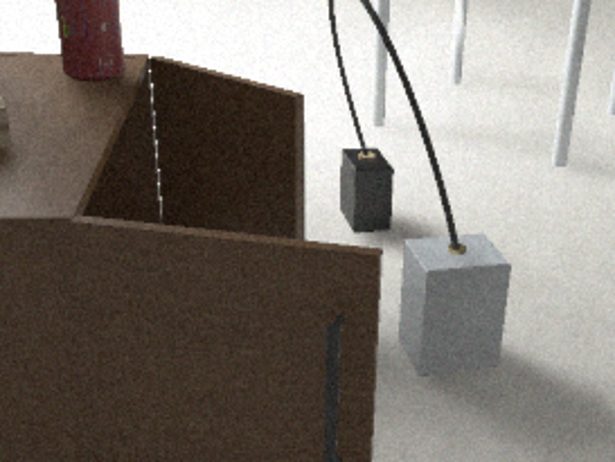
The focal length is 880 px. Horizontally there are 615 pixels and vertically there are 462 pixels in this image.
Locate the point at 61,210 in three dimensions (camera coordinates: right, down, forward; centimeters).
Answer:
(-19.6, -1.5, 73.3)

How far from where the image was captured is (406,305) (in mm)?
992

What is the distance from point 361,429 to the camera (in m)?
0.736

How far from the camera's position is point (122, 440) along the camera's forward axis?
31.54 inches

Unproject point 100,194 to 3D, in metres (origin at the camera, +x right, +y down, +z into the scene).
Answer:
(-0.283, -0.048, 1.254)

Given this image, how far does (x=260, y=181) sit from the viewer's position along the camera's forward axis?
1.123 metres

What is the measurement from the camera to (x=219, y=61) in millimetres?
2173

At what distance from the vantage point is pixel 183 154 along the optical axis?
3.942 feet

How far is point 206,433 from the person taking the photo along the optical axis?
77.6cm

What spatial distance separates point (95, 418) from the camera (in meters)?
0.797

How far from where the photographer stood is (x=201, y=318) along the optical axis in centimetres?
72.6
